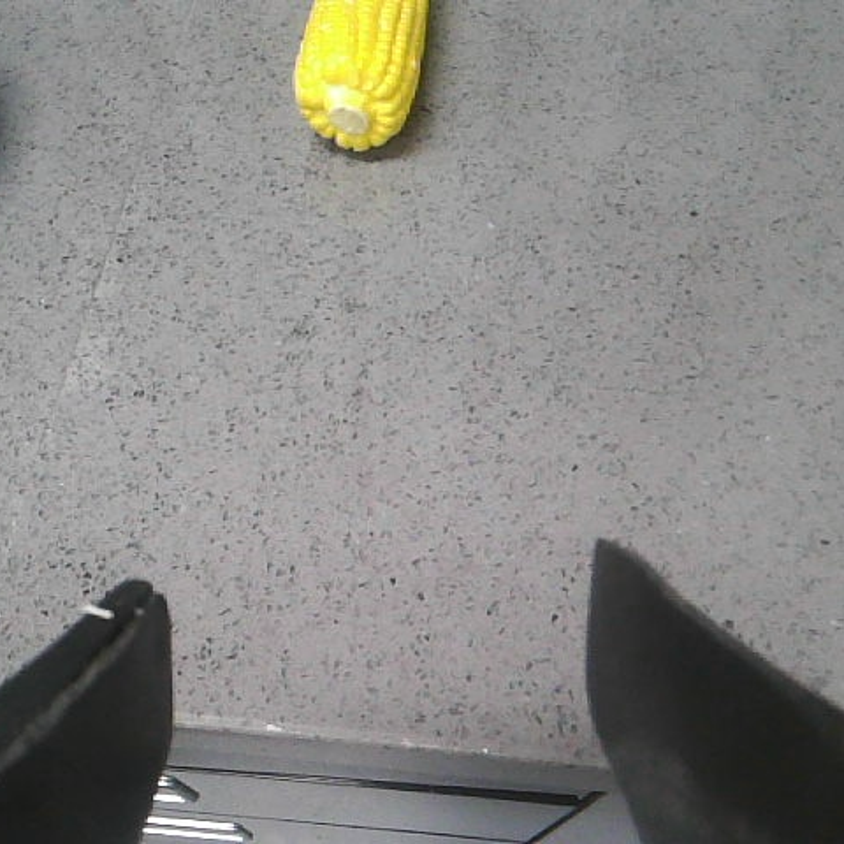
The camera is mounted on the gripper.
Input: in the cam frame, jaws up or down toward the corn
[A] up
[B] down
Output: [A] up
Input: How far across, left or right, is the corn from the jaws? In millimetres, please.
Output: 7 millimetres left
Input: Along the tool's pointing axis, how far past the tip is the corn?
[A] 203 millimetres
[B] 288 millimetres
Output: [B] 288 millimetres
